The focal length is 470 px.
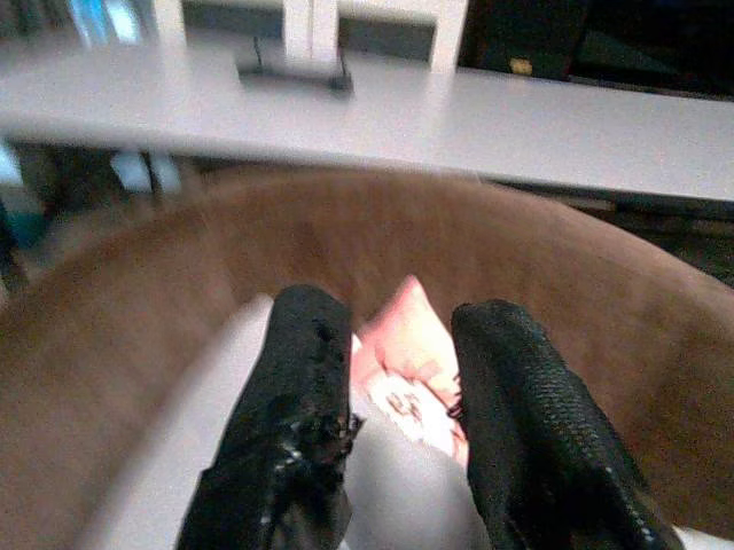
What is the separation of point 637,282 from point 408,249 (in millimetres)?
233

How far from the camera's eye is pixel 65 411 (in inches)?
13.68

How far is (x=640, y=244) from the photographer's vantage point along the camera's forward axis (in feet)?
1.60

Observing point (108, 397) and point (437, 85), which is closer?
point (108, 397)

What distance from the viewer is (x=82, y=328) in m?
0.36

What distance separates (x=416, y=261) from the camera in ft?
1.51

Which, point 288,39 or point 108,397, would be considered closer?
point 108,397

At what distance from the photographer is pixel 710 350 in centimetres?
42.6

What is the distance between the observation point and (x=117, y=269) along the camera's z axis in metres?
0.39

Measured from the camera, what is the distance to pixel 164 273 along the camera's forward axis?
15.93 inches

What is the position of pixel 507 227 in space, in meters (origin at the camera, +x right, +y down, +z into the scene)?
(0.143, -0.046, 0.475)

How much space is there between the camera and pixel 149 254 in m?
0.41

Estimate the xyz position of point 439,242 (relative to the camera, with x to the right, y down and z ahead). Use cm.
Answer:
(7.2, -3.0, 46.4)

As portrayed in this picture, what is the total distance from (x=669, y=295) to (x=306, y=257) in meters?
0.36

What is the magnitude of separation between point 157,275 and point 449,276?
270mm

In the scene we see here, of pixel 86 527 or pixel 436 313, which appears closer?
pixel 86 527

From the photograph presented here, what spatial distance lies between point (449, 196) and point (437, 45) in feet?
2.43

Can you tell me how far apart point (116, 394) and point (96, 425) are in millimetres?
26

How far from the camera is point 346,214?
0.46 meters

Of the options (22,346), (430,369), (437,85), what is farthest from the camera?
(437,85)

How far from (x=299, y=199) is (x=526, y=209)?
23.9cm

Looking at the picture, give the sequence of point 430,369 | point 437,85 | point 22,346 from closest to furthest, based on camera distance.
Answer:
point 22,346 < point 430,369 < point 437,85

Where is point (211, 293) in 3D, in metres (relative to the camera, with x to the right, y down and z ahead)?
(-0.141, 0.019, 0.419)
